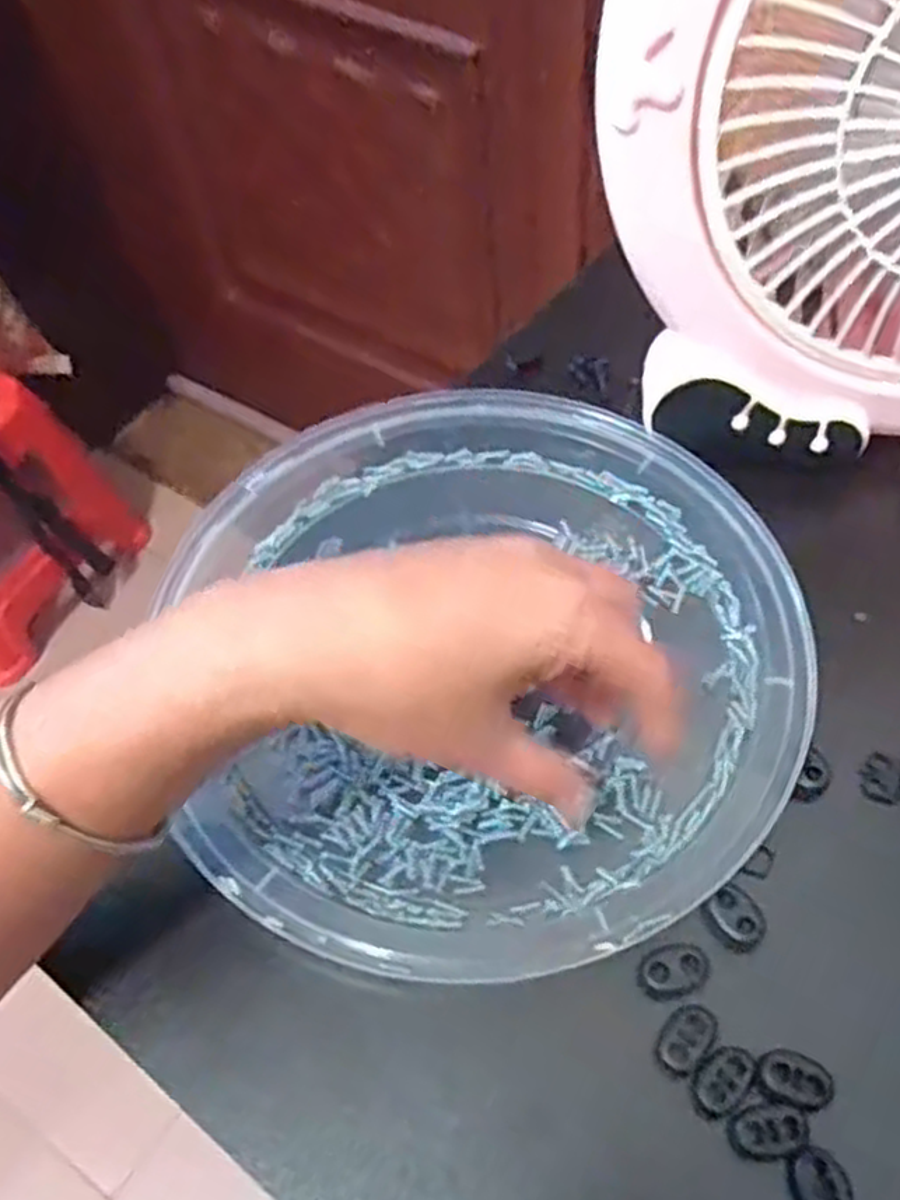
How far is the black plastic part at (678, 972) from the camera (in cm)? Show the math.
Edge pixels: (636, 972), (710, 972)
Real size ≈ 2.4 cm
Size in pixels = 710 - 636 = 74 px
Focal length ≈ 950 px
Depth = focal length * real size / size in pixels = 950 * 2.4 / 74 = 30.8 cm
